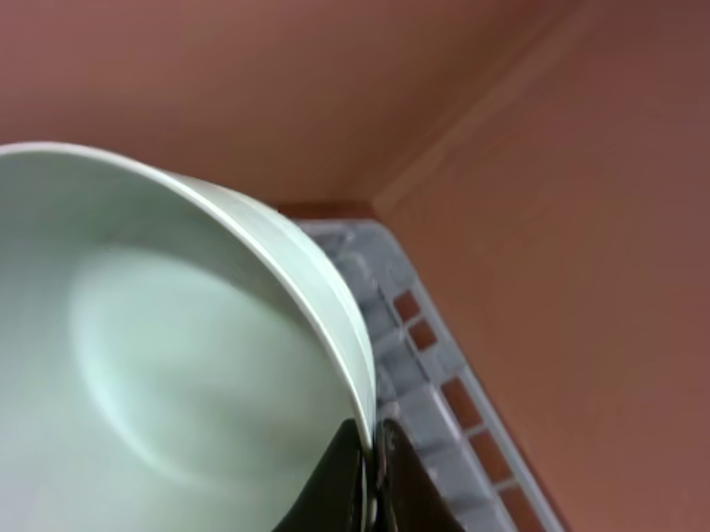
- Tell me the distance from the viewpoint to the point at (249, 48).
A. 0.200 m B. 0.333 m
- B
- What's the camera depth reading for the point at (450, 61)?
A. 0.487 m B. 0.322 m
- A
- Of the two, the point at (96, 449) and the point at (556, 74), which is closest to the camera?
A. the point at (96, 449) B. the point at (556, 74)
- A
